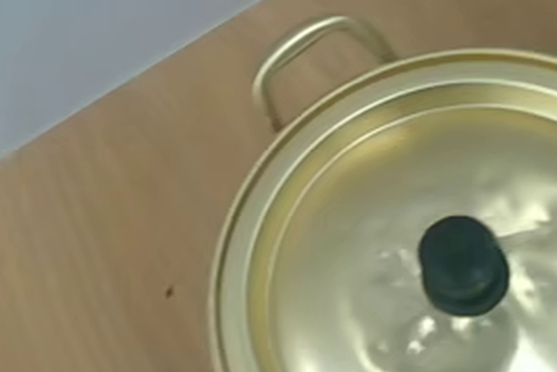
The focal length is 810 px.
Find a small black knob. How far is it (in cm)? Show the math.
Pixel: (464, 264)
Edges: (423, 286), (499, 248)
Size in the image = √((499 − 423)² + (286 − 248)²) = 85 px
Real size ≈ 2.5 cm
Depth = focal length × real size ÷ size in the image = 810 × 2.5 ÷ 85 = 23.8 cm
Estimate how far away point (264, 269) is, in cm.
28.1
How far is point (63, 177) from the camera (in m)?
0.408
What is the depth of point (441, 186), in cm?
27.1
